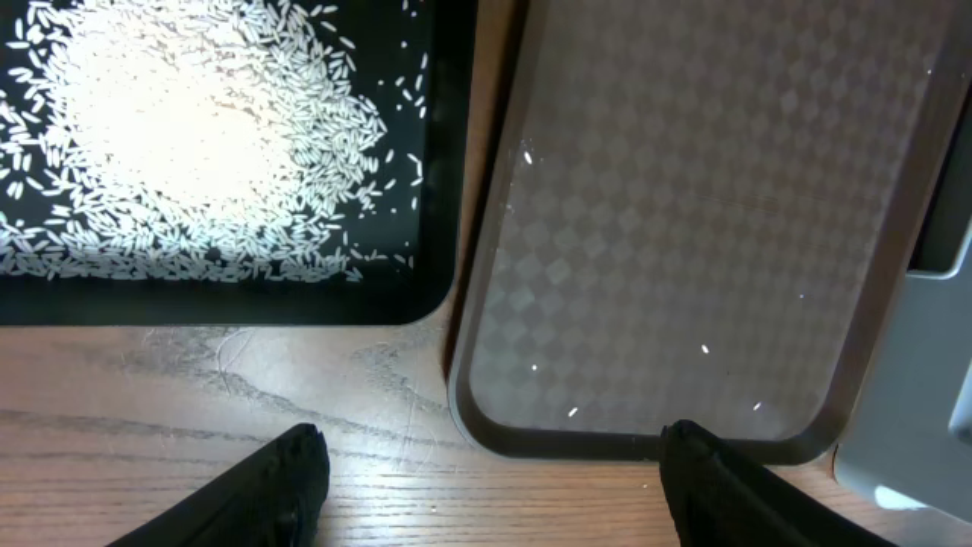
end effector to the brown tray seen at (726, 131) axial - 0.215 m
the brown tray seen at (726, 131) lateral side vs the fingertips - right
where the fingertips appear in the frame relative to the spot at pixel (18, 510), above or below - above
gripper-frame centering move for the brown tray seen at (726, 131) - right by 0.134 m and up by 0.023 m
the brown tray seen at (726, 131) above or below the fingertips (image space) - above
